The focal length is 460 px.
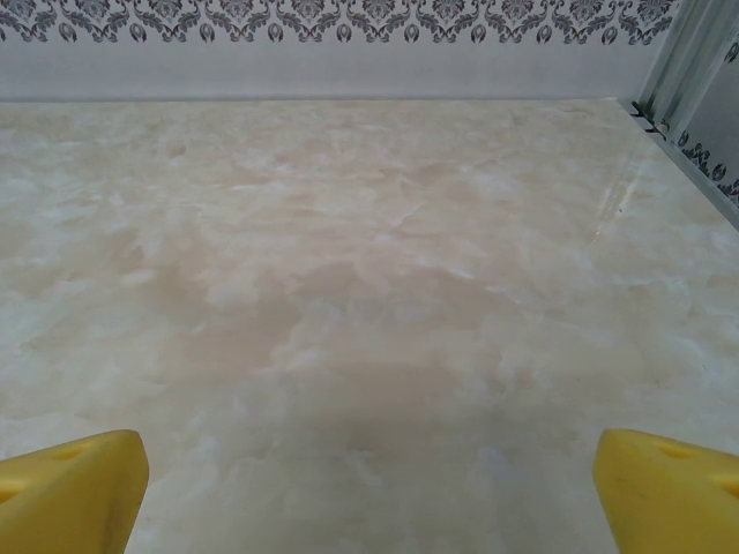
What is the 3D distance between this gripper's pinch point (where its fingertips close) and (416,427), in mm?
101

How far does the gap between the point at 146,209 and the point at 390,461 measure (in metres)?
0.22

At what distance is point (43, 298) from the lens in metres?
0.23

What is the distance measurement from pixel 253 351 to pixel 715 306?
24.0 centimetres

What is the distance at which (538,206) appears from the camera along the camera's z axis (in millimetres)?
296

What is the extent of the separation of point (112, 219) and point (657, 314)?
0.32m

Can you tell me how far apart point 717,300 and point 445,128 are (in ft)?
0.73

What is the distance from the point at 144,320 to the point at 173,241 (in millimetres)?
59

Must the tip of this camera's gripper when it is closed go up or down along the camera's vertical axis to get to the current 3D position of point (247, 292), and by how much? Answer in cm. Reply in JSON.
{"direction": "up", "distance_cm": 3.0}

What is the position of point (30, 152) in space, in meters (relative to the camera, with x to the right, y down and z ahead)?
(-0.250, -0.095, 0.331)

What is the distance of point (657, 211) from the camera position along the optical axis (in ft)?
0.97

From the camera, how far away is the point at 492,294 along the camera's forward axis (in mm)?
241

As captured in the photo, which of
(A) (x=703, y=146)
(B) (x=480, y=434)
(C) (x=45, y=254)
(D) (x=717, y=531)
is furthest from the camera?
(A) (x=703, y=146)

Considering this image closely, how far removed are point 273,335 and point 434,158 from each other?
0.19m

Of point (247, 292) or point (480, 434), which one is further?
point (247, 292)

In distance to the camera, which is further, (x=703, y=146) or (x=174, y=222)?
(x=703, y=146)

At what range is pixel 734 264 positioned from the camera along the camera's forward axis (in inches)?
10.23

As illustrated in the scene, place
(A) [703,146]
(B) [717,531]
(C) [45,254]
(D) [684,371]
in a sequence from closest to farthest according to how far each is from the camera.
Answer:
(B) [717,531] → (D) [684,371] → (C) [45,254] → (A) [703,146]

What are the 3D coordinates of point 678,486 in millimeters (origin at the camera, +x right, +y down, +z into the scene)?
(48, 32, 70)

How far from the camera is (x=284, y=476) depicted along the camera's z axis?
6.85 inches

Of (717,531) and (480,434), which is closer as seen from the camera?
(717,531)

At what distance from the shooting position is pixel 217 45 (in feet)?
1.32

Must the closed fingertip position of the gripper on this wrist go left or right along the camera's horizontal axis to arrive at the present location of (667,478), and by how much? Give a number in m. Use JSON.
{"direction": "right", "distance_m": 0.047}

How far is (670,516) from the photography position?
0.237 ft

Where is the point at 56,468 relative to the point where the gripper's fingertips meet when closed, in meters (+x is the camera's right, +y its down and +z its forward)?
(-0.053, -0.004, -0.019)

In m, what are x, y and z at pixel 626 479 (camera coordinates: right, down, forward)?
(0.048, 0.037, 0.084)

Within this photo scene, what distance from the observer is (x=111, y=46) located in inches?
15.65
